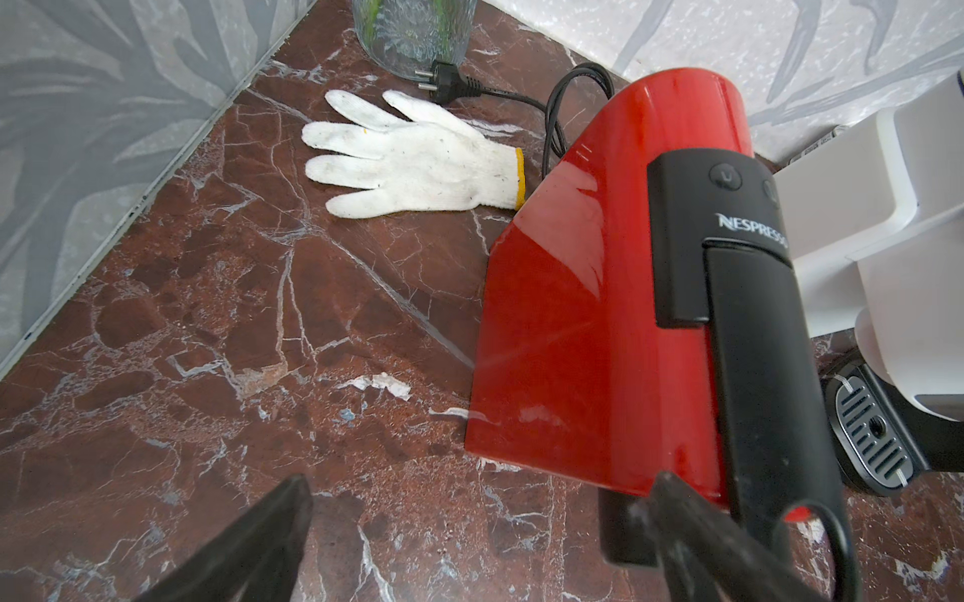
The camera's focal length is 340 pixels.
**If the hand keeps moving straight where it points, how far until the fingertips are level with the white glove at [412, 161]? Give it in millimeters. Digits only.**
284

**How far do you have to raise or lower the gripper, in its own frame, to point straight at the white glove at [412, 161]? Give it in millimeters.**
up 52

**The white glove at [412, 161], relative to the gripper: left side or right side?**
left

